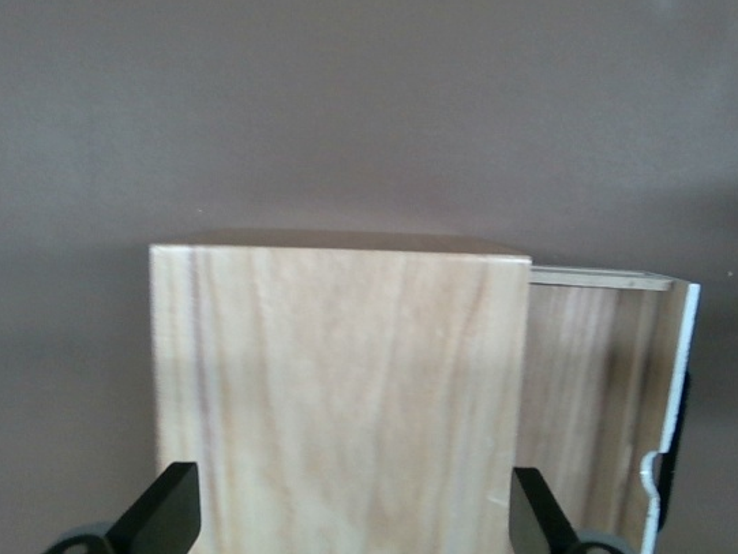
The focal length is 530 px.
Q1. Estimate depth: the surface at (328, 404). Answer in centimetres. Number only.
A1. 37.2

Q2. Tell me the distance from the viewpoint to the surface at (418, 118). Answer in centimetres. Number only.
A2. 55.3

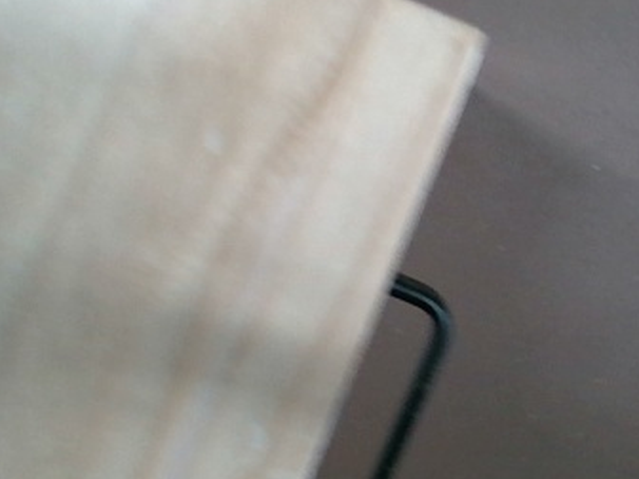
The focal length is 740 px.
Q3. Estimate depth: the surface at (19, 426). Answer in centimetres. Number only.
A3. 23.8

Q4. Tell me the distance from the viewpoint to the surface at (518, 284). Answer in centimetres. Number only.
A4. 42.5

